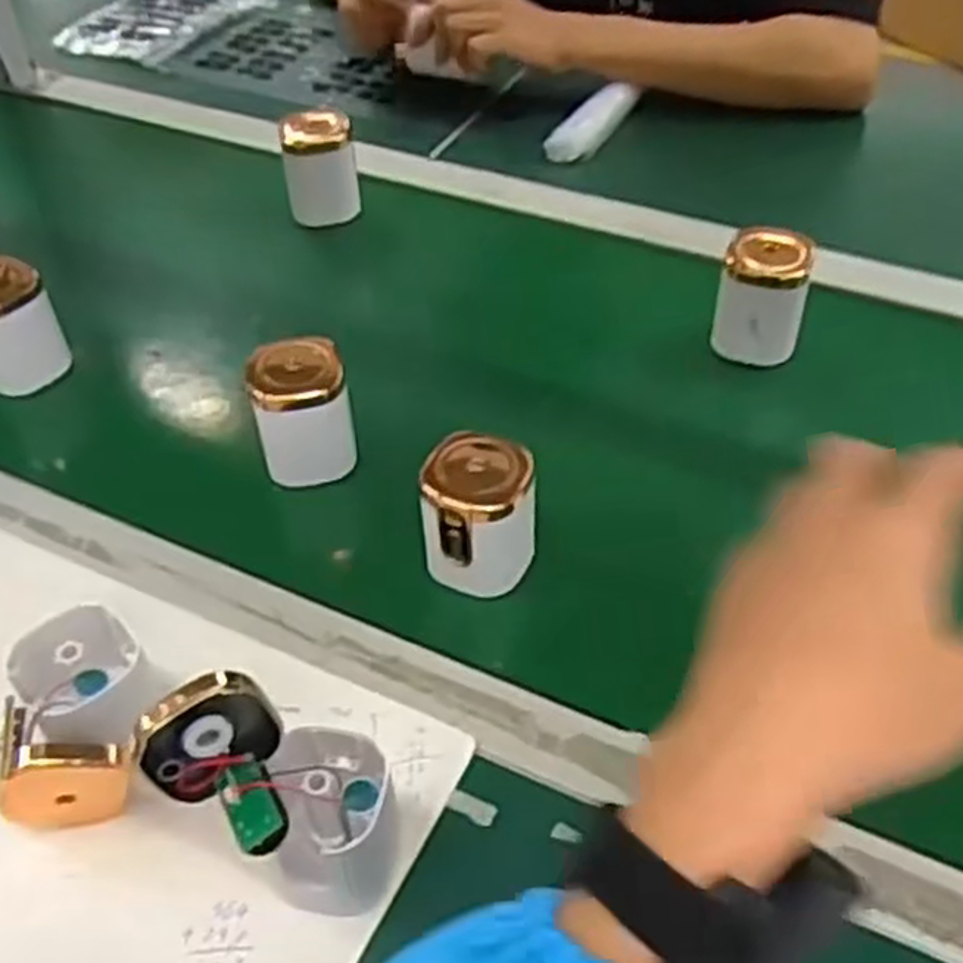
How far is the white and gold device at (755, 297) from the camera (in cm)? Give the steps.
Endpoints: (774, 228), (748, 366)
Physical span ≈ 9.4 cm
Span in the image = √((774 − 748)² + (366 − 228)²) = 140 px
Focal length ≈ 1030 px
Distance from the camera = focal length × physical span ÷ span in the image = 1030 × 9.4 ÷ 140 = 69.2 cm
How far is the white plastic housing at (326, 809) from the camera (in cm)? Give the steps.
Endpoints: (328, 727), (340, 916)
Physical span ≈ 8.0 cm
Span in the image = √((340 − 328)² + (916 − 727)²) = 189 px
Distance from the camera = focal length × physical span ÷ span in the image = 1030 × 8.0 ÷ 189 = 43.6 cm
